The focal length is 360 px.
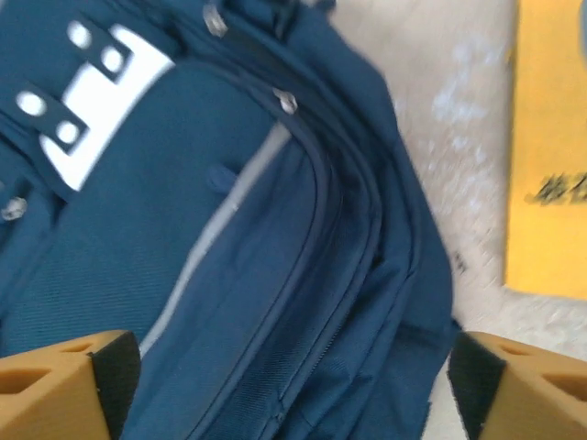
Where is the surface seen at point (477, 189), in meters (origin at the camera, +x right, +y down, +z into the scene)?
(0.113, -0.017, 0.218)

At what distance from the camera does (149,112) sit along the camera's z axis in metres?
0.223

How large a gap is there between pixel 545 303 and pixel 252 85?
20.2 cm

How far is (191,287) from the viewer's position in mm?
184

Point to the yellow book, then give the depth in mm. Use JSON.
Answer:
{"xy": [550, 156], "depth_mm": 197}

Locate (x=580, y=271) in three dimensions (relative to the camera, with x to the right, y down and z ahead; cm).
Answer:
(14.9, 2.8, 18.4)

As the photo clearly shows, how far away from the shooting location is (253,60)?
206mm

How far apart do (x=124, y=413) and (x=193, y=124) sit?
15.8cm

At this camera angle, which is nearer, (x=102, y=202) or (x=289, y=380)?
(x=289, y=380)

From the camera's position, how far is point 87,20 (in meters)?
0.249

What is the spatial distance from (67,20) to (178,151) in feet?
0.474

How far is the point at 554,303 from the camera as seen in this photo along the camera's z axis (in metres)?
0.198

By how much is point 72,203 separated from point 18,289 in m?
0.072

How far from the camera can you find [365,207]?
0.565 ft

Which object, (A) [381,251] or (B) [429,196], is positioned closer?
(A) [381,251]

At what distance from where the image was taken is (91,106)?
0.246 metres

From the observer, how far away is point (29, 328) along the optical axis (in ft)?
0.764
